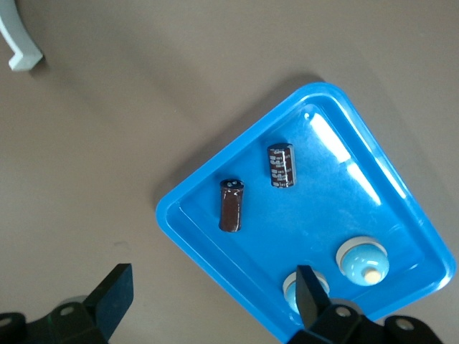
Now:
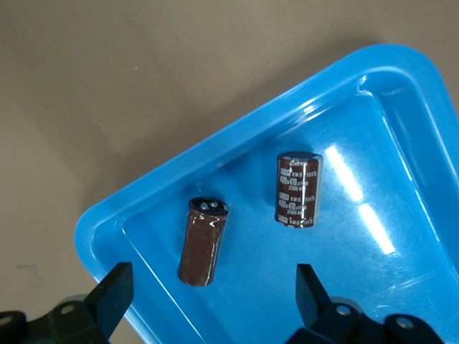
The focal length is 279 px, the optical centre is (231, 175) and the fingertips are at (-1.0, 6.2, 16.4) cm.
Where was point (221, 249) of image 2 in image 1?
[243, 208]
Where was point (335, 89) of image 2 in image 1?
[292, 109]
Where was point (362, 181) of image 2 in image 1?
[319, 154]
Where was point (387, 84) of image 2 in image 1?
[322, 101]
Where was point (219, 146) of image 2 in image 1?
[232, 150]
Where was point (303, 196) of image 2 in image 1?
[285, 169]
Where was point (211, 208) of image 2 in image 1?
[233, 185]
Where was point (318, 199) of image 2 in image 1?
[293, 169]
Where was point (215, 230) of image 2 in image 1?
[238, 197]
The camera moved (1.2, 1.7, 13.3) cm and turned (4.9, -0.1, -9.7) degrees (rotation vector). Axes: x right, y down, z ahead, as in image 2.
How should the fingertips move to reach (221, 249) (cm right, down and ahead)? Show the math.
In image 1: (243, 208)
Lens distortion: small, but the parallax is too slight for a reliable depth
Depth: about 22.2 cm
Right of the camera = (x - centre x) * depth / focal length = (221 - 231) * 22.2 / 279 = -0.8 cm
Down from the camera = (y - centre y) * depth / focal length = (249 - 175) * 22.2 / 279 = 5.9 cm
From the fingertips = (right, down, depth) - fingertips = (-0.8, 5.9, 22.2) - (-1.0, 6.2, 16.4) = (0.2, -0.3, 5.8) cm
Would the fingertips close on that exact spot? no
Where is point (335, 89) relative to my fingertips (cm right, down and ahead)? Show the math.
In image 1: (292, 109)
Lens distortion: small
Without the rotation = (292, 109) rotated by (-4.9, 0.1, 9.7) degrees = (300, 145)
Parallax in y = 145 - 89 = 56 px
Pixels from centre = 145 - 175 = -30 px
Depth = (focal length * move down - pixels from centre * move ahead) / parallax = (279 * 1.7 - (-30) * 13.3) / 56 = (474.3 - (-399)) / 56 = 873.3 / 56 = 15.6 cm
Right of the camera = (x - centre x) * depth / focal length = (335 - 231) * 15.6 / 279 = 5.8 cm
Down from the camera = (y - centre y) * depth / focal length = (89 - 175) * 15.6 / 279 = -4.8 cm
From the fingertips = (right, down, depth) - fingertips = (5.8, -4.8, 15.6) - (-1.0, 6.2, 16.4) = (6.8, -11.0, -0.8) cm
Would the fingertips close on that exact spot? no
